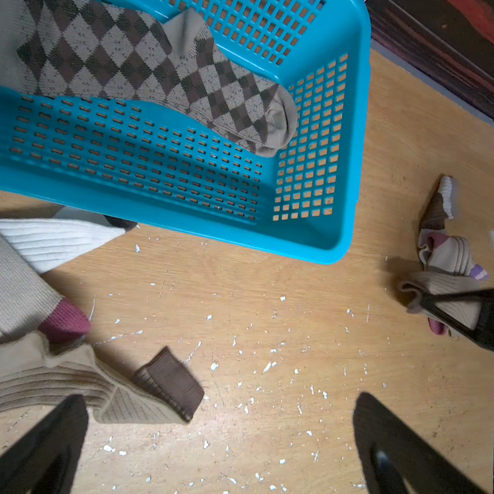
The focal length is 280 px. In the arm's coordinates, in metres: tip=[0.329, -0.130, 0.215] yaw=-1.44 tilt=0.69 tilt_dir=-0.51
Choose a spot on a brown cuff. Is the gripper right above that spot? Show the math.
Brown cuff: pixel (173, 384)
Spot straight below the gripper: (119, 314)
Gap right in the image ≈ 0.055 m
Gap up in the image ≈ -0.073 m
Image right, in the arm's axes = (cos(yaw), sin(yaw)) = (cos(-1.44), sin(-1.44)) = (0.130, -0.991)
Image up, in the arm's axes = (-sin(yaw), cos(yaw)) = (0.991, 0.130)
Move = gap right × image right + gap up × image up = 0.055 × (0.130, -0.991) + (-0.073) × (0.991, 0.130) = (-0.065, -0.064) m
Target = tip + move = (0.329, -0.130) + (-0.065, -0.064) = (0.264, -0.194) m
Length of the move = √((-0.065)² + (-0.064)²) = 0.091 m
Lined up (within 0.02 m)? 0.091 ≥ 0.02, so no
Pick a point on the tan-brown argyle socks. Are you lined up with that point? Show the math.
Tan-brown argyle socks: pixel (142, 73)
Spot straight below the gripper: (119, 314)
Gap right in the image ≈ 0.015 m
Gap up in the image ≈ 0.230 m
Image right, in the arm's axes = (cos(yaw), sin(yaw)) = (cos(-1.44), sin(-1.44)) = (0.130, -0.991)
Image up, in the arm's axes = (-sin(yaw), cos(yaw)) = (0.991, 0.130)
Move = gap right × image right + gap up × image up = 0.015 × (0.130, -0.991) + 0.230 × (0.991, 0.130) = (0.230, 0.015) m
Target = tip + move = (0.329, -0.130) + (0.230, 0.015) = (0.559, -0.115) m
Length of the move = √(0.230² + 0.015²) = 0.230 m
Lined up (within 0.02 m)? 0.230 ≥ 0.02, so no
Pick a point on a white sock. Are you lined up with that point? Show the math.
White sock: pixel (47, 238)
Spot straight below the gripper: (119, 314)
Gap right in the image ≈ -0.065 m
Gap up in the image ≈ 0.068 m
Image right, in the arm's axes = (cos(yaw), sin(yaw)) = (cos(-1.44), sin(-1.44)) = (0.130, -0.991)
Image up, in the arm's axes = (-sin(yaw), cos(yaw)) = (0.991, 0.130)
Move = gap right × image right + gap up × image up = -0.065 × (0.130, -0.991) + 0.068 × (0.991, 0.130) = (0.059, 0.073) m
Target = tip + move = (0.329, -0.130) + (0.059, 0.073) = (0.388, -0.057) m
Length of the move = √(0.059² + 0.073²) = 0.094 m
Lined up (within 0.02 m)? 0.094 ≥ 0.02, so no
